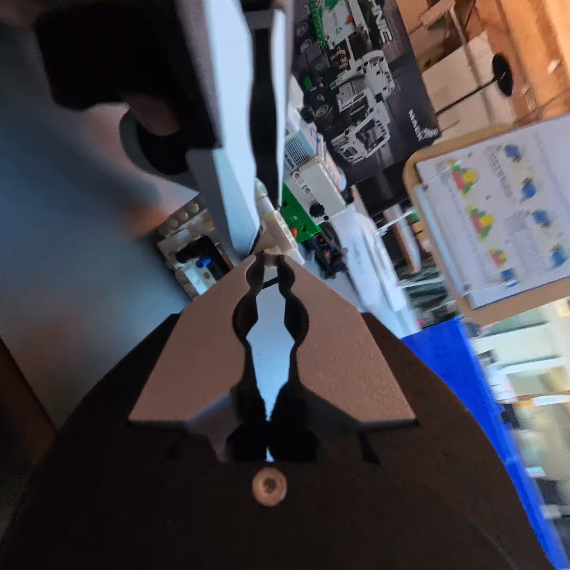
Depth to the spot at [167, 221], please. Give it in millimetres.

I'd estimate 145 millimetres.

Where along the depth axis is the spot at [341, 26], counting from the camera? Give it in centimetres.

That's 47.1 centimetres.

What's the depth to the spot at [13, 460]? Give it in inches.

I'd say 3.1 inches.

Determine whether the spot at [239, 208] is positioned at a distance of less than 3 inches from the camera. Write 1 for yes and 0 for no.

0

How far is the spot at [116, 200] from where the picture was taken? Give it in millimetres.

Roughly 136 millimetres from the viewpoint.

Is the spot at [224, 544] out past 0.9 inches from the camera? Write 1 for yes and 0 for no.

1

